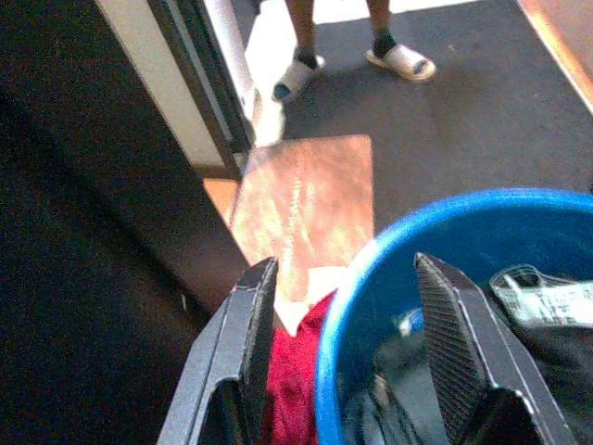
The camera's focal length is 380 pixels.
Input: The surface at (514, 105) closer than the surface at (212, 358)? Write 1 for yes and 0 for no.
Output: 0
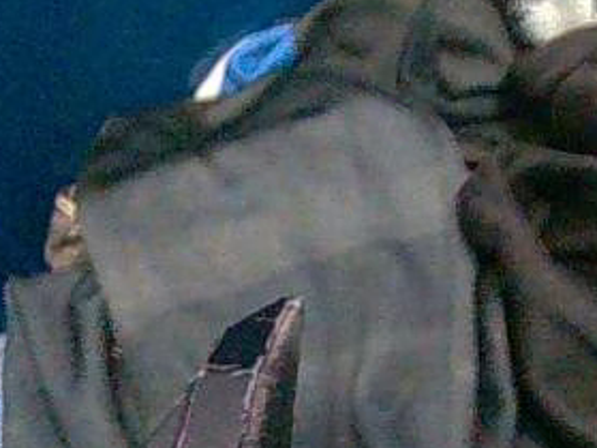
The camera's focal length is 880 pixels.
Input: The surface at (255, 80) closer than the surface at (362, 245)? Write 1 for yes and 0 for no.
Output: 0
